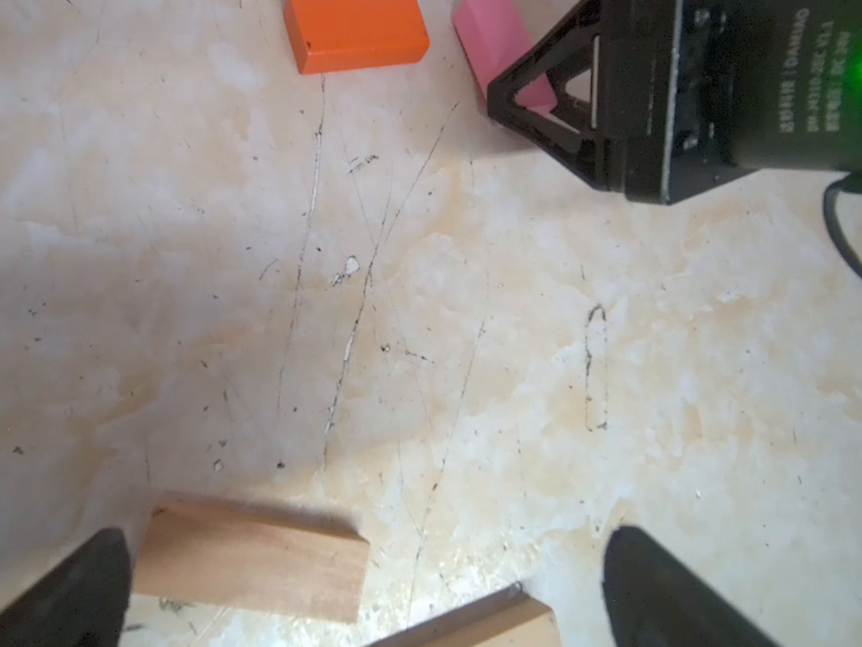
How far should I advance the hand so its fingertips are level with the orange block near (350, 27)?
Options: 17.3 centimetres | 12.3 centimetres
17.3 centimetres
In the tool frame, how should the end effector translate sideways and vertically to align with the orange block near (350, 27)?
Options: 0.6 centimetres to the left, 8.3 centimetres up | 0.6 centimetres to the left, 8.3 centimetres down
0.6 centimetres to the left, 8.3 centimetres up
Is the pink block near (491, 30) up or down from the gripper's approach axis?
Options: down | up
up
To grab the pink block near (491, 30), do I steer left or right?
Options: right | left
right
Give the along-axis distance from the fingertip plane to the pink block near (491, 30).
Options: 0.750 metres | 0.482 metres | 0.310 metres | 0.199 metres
0.199 metres
